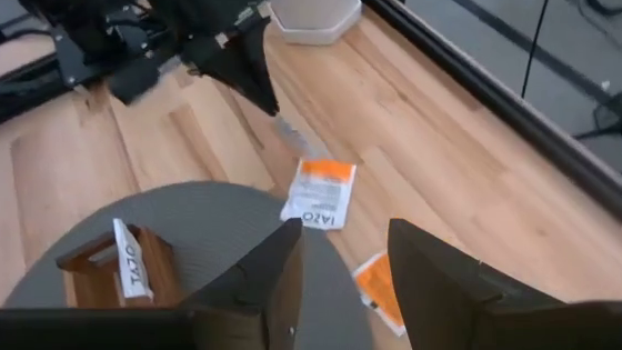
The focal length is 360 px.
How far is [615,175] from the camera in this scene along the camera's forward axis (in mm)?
335

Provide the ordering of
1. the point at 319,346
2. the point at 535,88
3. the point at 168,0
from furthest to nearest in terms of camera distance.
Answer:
the point at 535,88 > the point at 319,346 > the point at 168,0

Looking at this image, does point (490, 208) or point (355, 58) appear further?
point (355, 58)

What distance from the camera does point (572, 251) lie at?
0.319m

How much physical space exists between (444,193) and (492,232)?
0.187 feet

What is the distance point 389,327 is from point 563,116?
55.57 inches

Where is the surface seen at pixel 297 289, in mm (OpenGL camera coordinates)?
(-3, -27, -86)

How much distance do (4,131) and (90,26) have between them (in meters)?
0.190

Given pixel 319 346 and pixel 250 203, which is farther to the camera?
pixel 250 203

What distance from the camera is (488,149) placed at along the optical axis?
1.254 ft

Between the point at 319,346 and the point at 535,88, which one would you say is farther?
the point at 535,88

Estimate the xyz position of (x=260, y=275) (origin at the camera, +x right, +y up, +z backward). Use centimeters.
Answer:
(-1.0, -1.9, -6.8)

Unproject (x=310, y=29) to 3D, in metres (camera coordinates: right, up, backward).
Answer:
(0.000, 0.193, -0.475)

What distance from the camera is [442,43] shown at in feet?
1.461

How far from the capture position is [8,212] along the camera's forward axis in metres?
0.424

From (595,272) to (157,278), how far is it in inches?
15.09

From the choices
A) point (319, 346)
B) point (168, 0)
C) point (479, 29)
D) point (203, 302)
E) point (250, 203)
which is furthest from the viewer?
point (479, 29)

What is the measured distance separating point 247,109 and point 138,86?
0.213m

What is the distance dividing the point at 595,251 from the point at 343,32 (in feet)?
1.269

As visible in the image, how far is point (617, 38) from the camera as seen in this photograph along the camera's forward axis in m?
1.492

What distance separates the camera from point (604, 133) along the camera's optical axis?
110.1 cm

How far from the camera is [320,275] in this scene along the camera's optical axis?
33.7cm

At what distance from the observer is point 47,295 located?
0.364m
